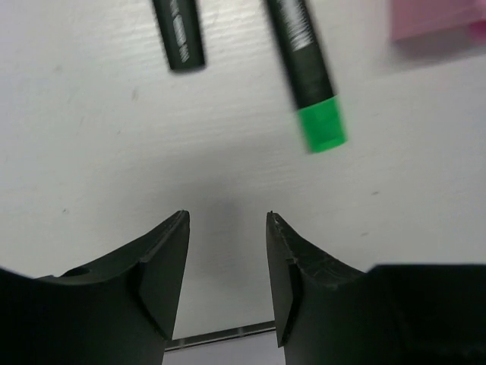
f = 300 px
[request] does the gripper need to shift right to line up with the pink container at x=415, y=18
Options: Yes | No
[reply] Yes
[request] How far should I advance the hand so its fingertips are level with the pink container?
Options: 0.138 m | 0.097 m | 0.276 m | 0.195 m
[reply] 0.097 m
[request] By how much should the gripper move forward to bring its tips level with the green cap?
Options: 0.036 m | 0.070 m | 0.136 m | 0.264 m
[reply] 0.070 m
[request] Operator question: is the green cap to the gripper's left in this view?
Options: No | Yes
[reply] No
